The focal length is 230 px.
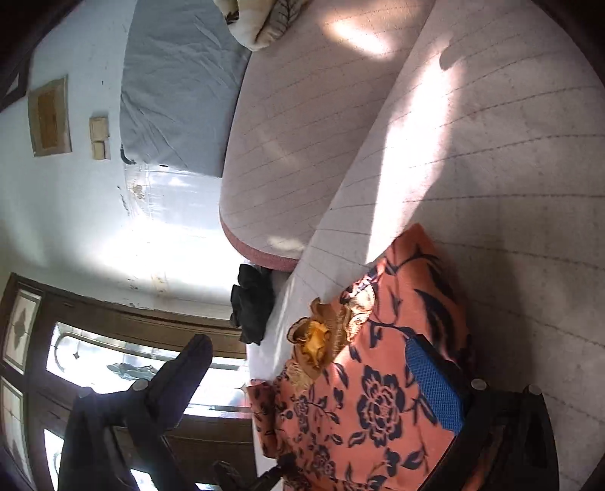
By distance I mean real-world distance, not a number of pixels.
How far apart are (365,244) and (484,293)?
11.9 centimetres

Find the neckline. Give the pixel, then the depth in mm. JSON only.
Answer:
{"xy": [317, 340], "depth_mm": 275}

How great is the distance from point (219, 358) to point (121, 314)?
72.4cm

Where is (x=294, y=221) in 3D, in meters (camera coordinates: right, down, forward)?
(-0.022, -0.083, 0.454)

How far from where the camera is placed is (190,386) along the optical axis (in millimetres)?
76

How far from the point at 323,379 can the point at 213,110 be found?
20.54 inches

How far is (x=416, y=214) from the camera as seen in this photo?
14.1 centimetres

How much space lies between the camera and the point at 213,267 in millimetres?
1000

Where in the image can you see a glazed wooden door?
[76,358]

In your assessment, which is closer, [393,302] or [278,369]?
[393,302]

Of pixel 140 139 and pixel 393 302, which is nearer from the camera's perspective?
pixel 393 302

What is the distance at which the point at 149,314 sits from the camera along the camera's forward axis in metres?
1.15

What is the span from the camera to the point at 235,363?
1.11 metres

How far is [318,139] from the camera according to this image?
328 millimetres

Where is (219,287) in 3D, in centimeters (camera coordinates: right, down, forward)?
(-44.5, 12.5, 113.0)

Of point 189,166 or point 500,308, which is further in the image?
point 189,166

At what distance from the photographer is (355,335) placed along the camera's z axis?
19.2 centimetres

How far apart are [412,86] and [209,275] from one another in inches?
42.61

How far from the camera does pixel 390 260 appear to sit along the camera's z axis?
155 millimetres
